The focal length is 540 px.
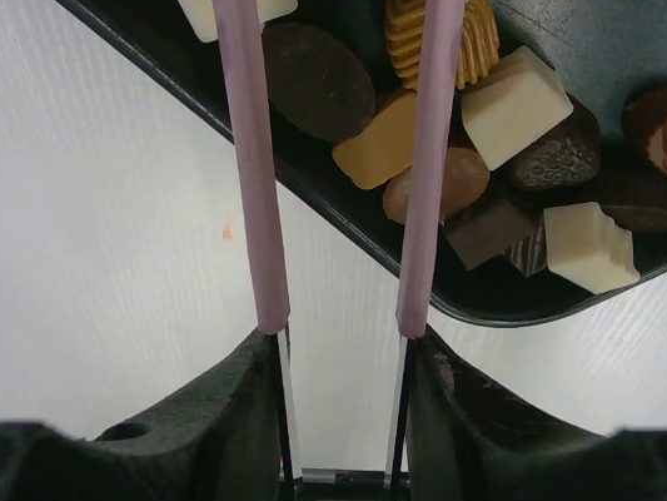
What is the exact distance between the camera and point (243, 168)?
10.0cm

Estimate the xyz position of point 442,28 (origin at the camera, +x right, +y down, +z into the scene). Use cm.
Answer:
(1.9, -3.8, 9.2)

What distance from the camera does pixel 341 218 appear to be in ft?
0.55

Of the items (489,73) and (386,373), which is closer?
(489,73)

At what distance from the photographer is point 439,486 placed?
79mm

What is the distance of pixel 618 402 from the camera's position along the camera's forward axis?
11.04 inches

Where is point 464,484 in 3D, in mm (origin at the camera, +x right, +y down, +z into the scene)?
(15, 27, 62)

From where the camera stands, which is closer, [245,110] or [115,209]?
[245,110]

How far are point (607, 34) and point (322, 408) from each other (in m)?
0.23

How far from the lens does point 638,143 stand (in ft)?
0.53

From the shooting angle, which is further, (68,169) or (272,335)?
(68,169)

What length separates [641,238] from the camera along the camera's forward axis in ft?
0.59

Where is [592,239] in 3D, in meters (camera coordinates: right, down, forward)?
(0.077, -0.003, 0.158)

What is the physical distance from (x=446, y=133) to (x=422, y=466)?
61 millimetres

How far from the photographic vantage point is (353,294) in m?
0.23

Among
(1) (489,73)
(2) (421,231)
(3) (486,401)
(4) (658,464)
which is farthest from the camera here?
(1) (489,73)

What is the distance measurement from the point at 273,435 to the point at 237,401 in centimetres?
2.4

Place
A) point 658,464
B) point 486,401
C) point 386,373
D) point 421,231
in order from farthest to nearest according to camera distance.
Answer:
point 386,373
point 421,231
point 486,401
point 658,464

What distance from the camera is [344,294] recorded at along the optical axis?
231 mm

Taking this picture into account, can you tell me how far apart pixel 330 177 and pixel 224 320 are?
4.29 inches

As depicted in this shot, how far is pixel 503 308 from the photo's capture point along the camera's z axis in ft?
0.65

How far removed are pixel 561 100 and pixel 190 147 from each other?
0.381 feet

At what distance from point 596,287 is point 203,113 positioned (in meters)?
0.14
